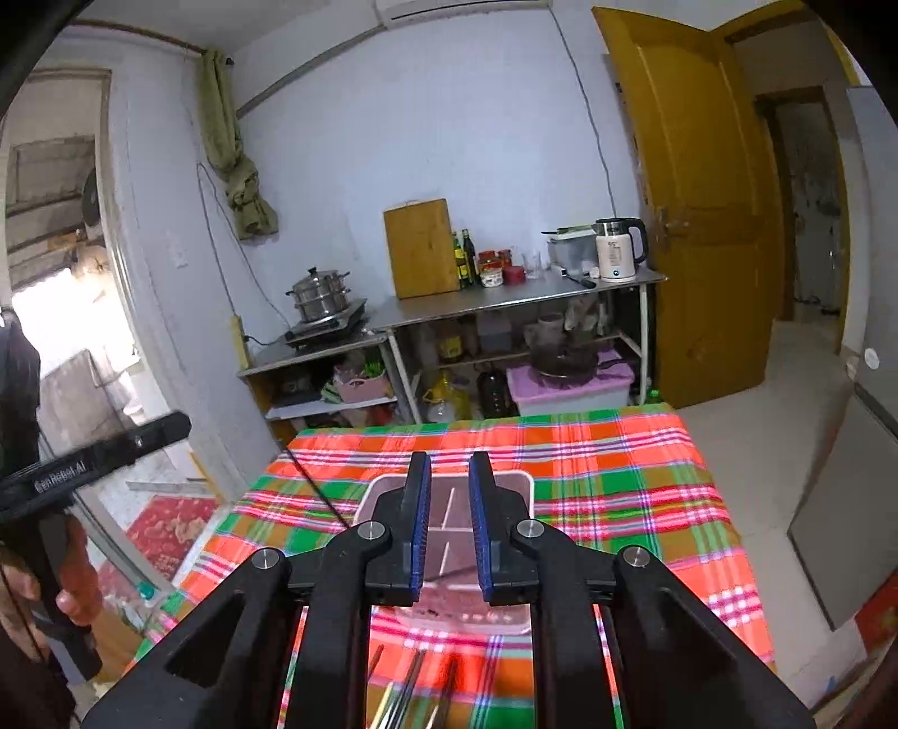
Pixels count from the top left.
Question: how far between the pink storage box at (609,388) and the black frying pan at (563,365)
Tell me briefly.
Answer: That's roughly 21.7 centimeters.

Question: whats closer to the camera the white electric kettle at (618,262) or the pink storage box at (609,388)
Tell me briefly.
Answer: That would be the white electric kettle.

